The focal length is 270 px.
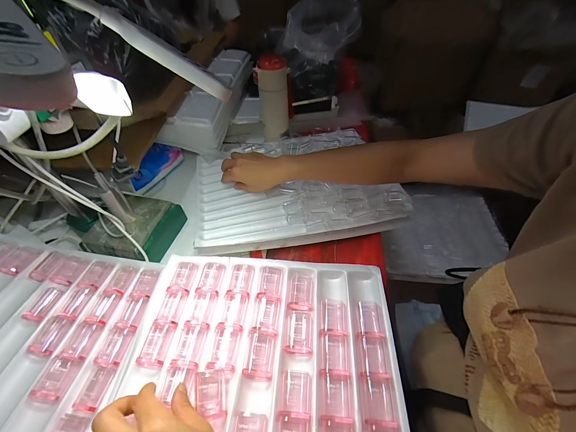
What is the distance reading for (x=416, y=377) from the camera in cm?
36.2

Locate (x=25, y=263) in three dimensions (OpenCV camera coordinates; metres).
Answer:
(-0.415, 0.075, 0.423)

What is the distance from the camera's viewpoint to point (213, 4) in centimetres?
110.2

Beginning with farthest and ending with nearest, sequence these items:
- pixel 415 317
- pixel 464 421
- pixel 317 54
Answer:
pixel 317 54 > pixel 415 317 > pixel 464 421

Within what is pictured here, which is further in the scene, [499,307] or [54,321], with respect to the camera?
[54,321]

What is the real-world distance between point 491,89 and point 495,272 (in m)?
1.338

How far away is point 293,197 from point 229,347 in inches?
10.96

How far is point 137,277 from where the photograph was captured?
1.339 ft

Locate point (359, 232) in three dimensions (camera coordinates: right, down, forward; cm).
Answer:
(12.5, 2.8, 47.1)

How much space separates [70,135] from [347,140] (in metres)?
0.513

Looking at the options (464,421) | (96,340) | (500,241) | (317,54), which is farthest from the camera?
(500,241)

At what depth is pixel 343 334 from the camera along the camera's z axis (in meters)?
0.316

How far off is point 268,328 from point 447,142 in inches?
12.93

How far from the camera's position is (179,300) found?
35.1cm

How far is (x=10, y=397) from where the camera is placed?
0.374 metres

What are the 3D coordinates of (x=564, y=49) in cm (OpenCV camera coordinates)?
(114.1, -69.0, 110.4)

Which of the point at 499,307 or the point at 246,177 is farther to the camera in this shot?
the point at 246,177

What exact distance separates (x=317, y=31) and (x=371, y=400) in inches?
31.06

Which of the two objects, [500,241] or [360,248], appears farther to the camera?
[500,241]

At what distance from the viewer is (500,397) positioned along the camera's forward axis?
0.860ft

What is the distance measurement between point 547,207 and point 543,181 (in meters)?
0.024

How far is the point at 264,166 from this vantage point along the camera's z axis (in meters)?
0.463

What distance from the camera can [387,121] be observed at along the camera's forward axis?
127.9 centimetres
